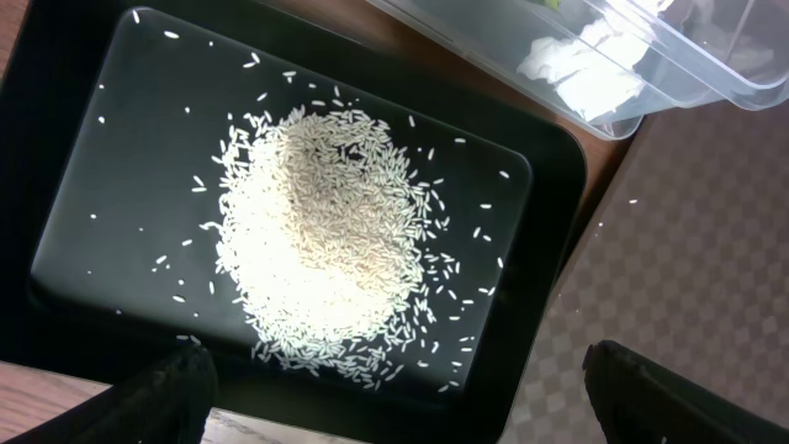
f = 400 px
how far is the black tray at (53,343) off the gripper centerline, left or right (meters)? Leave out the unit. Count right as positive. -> -0.168
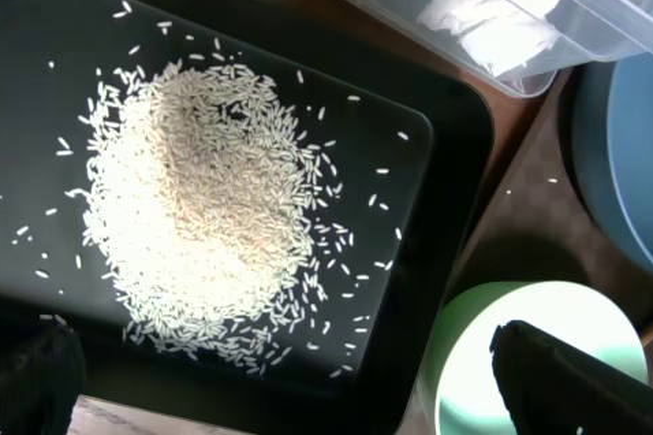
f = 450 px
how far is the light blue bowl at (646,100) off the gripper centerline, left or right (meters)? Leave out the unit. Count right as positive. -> +0.227
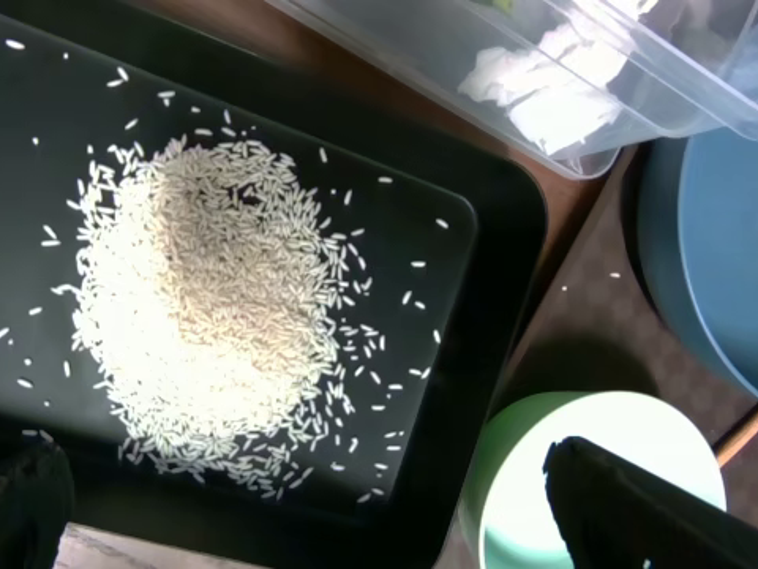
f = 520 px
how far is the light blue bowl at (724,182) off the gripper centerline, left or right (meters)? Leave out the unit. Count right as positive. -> +0.227
